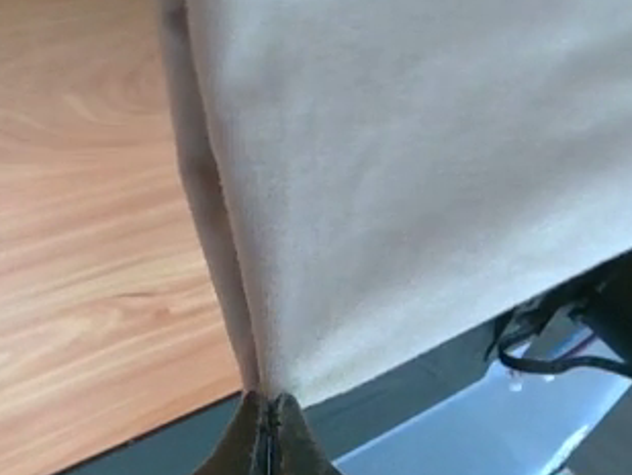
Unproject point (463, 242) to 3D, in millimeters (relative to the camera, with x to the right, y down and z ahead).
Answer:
(32, 1, 178)

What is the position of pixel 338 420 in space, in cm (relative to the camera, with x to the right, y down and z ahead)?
(1.2, 9.8, 42.2)

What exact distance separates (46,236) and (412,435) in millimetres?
366

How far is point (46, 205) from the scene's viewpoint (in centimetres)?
20.1

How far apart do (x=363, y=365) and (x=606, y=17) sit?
0.360 feet

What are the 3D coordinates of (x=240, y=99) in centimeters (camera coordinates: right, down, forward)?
(-1.4, -2.5, 15.0)

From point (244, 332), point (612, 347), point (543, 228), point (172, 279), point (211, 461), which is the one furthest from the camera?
point (612, 347)

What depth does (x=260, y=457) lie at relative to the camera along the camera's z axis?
10.7cm

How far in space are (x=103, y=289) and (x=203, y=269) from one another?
0.120ft

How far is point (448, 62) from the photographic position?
0.588 feet

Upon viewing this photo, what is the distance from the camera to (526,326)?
0.484m

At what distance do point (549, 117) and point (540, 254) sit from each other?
0.032 metres

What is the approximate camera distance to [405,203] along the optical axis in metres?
0.170

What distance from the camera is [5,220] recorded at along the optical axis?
19.6 cm

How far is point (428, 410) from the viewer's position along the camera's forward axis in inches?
19.97

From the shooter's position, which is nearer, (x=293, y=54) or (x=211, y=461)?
(x=211, y=461)

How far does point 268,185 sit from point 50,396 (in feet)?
0.481

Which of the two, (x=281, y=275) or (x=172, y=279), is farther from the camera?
(x=172, y=279)

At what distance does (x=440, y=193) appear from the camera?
0.176 meters

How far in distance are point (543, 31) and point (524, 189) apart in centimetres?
3.7

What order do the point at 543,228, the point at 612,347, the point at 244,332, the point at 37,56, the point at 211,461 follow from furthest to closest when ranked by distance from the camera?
1. the point at 612,347
2. the point at 543,228
3. the point at 37,56
4. the point at 244,332
5. the point at 211,461

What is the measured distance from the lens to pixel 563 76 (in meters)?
0.197

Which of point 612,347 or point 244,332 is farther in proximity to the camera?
point 612,347
